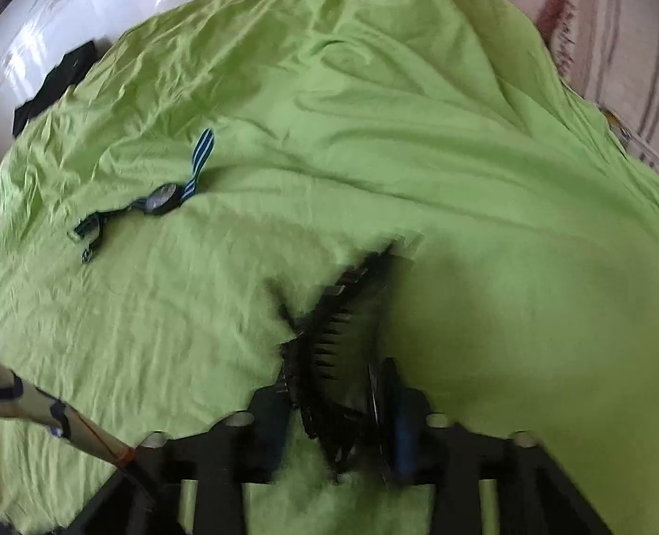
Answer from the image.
Checking the point at (454, 253) against the point at (469, 392), the farther from the camera turns out to be the point at (454, 253).
The depth of the point at (556, 289) is 0.107 meters.
From the look of it, the point at (259, 135) is 0.234 meters from the camera.
The camera depth at the point at (516, 173) is 0.142 meters.
The straight-line distance between the point at (259, 135) and the point at (469, 392) is 0.246 meters.
